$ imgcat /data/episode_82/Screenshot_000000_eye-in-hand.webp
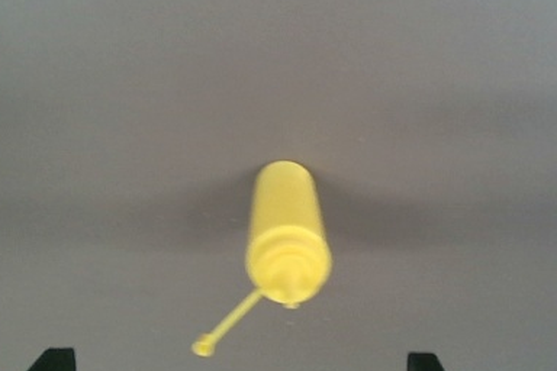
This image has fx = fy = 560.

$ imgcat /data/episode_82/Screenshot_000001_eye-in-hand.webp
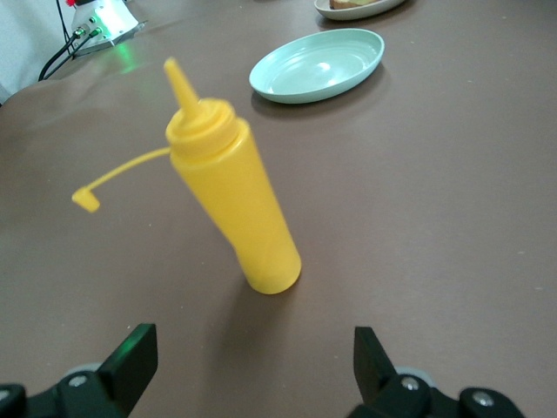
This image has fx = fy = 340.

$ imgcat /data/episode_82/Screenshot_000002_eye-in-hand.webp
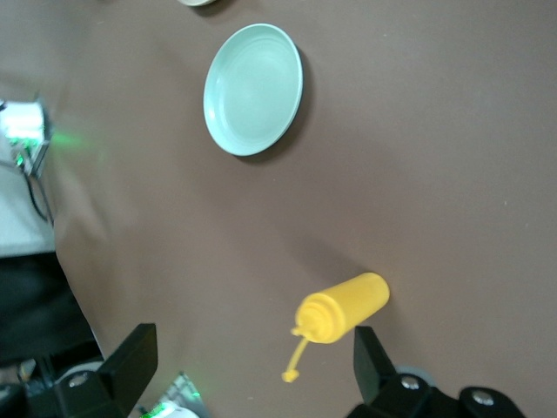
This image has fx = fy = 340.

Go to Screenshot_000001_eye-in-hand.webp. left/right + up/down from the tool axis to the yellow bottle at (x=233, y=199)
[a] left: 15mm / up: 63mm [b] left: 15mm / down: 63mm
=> a
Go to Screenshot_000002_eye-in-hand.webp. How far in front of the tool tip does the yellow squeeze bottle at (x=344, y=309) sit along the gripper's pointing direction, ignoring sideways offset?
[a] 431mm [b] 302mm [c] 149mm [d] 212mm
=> c
